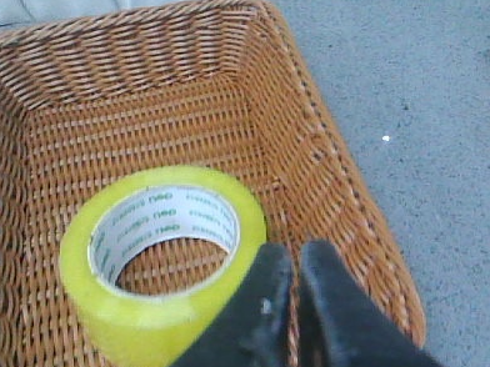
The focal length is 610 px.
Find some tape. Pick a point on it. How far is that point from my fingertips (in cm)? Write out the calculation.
Where the fingertips would meet: at (289, 315), depth ~ 11.6 cm
Tape: at (154, 206), depth ~ 36.9 cm
Forward = object depth - fingertip depth = 36.9 - 11.6 = 25.3 cm
Right of the fingertips ~ -8.2 cm
Down from the fingertips ~ 0.6 cm
Total distance = sqrt(forward**2 + right**2 + down**2) = sqrt(25.3**2 + (-8.2)**2 + 0.6**2) = 26.6 cm
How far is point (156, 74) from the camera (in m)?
0.507
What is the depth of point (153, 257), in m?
0.389
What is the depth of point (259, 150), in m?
0.454
